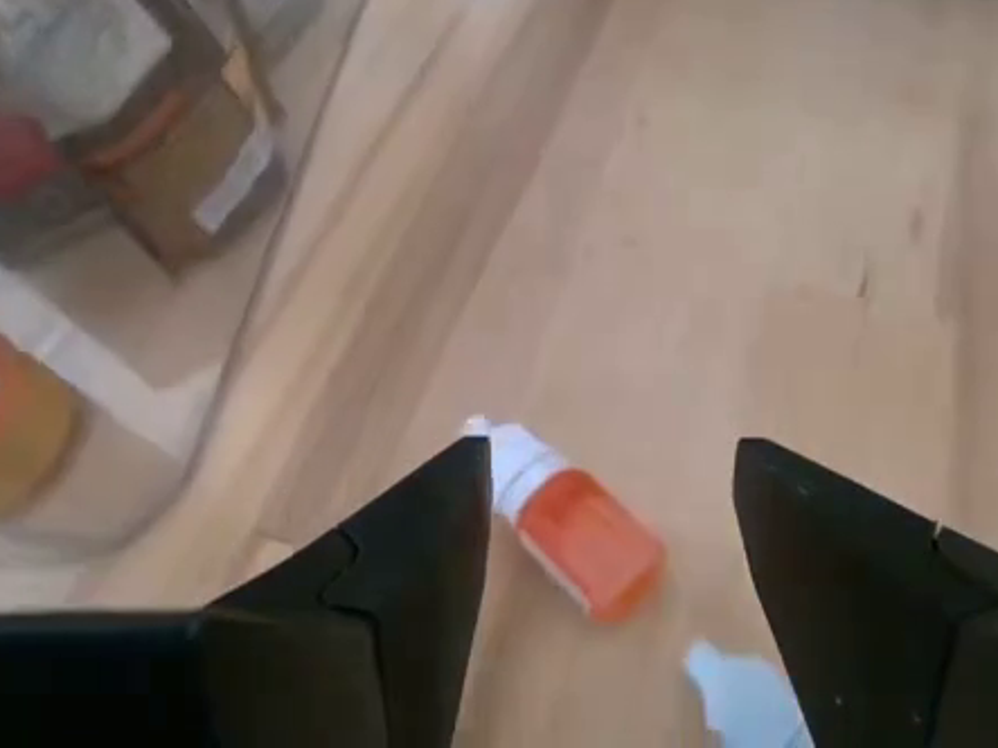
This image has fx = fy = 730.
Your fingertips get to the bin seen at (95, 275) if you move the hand 14 centimeters to the left, 1 centimeter up and 10 centimeters forward.
